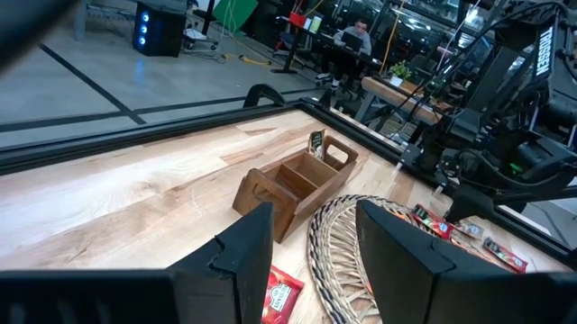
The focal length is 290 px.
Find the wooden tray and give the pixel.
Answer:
(288, 184)

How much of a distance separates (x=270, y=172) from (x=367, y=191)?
0.245 m

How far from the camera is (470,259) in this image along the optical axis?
0.206 ft

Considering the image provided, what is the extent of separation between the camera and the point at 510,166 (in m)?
0.479

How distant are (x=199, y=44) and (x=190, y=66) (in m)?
0.860

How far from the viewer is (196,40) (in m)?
3.768

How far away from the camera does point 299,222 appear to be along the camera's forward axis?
392 mm

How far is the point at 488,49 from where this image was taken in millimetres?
644

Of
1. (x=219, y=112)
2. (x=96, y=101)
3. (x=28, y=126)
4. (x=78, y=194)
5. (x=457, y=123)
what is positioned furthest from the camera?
(x=96, y=101)

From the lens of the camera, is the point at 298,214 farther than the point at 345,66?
No

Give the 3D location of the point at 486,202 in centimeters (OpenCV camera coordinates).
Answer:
(32.6, 6.3, 48.2)

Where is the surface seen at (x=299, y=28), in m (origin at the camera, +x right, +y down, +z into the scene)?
(0.122, -1.753, 3.725)

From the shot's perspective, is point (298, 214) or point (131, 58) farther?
point (131, 58)

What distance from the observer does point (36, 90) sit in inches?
73.27

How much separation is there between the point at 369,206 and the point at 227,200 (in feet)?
1.003

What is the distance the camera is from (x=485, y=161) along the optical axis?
50.3cm

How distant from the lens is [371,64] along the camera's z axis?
3233mm

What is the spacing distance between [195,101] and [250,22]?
2258 mm
